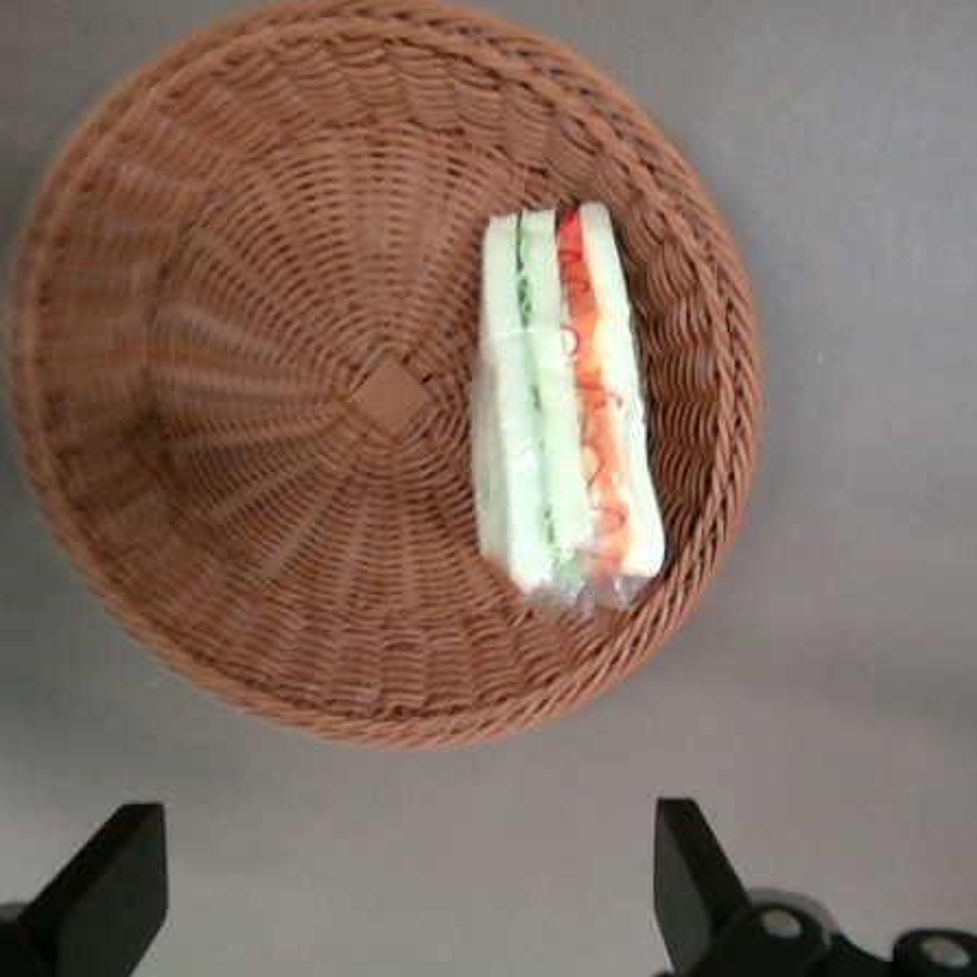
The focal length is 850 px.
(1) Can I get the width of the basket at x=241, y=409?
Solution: 28.6 centimetres
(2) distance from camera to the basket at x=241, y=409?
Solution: 36.4 centimetres
